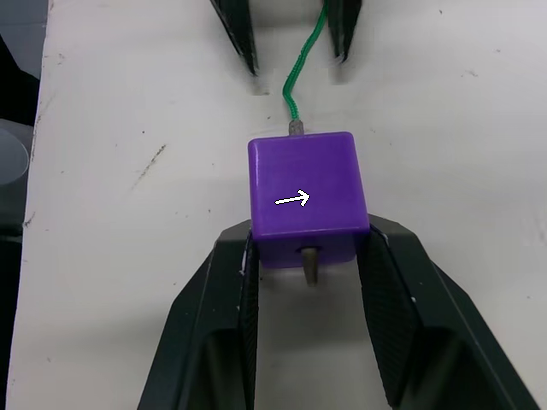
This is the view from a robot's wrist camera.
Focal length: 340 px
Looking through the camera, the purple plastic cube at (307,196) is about 0.082 metres away.
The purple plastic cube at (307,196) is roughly 0.028 metres across.
